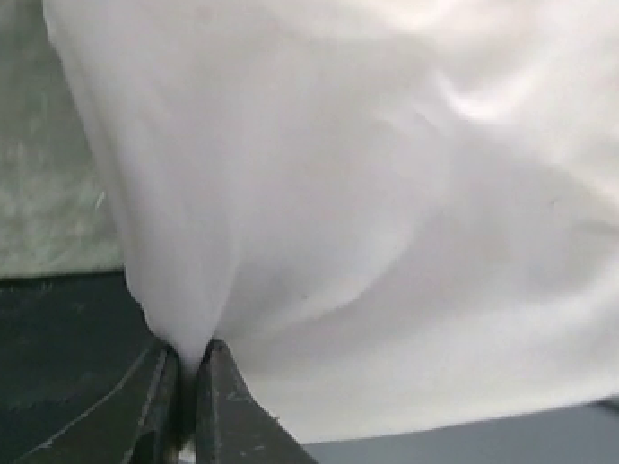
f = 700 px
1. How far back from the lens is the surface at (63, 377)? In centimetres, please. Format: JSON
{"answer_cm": 28.7}
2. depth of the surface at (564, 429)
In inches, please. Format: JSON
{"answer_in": 22.3}
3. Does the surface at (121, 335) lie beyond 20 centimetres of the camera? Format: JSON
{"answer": true}
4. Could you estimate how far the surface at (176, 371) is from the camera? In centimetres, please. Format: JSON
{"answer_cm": 11.9}
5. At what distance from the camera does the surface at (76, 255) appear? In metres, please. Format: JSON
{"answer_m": 0.261}
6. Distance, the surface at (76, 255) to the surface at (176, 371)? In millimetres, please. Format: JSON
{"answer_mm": 158}
